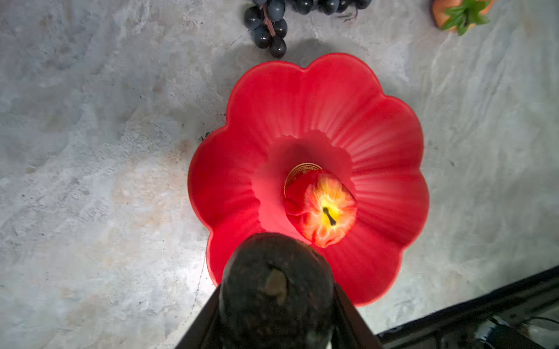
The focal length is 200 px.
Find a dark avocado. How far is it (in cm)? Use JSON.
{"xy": [277, 281], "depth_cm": 7.0}
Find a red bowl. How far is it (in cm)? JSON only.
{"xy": [303, 100], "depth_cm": 20.8}
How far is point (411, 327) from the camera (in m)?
0.298
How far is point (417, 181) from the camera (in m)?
0.223
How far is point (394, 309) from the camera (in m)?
0.290
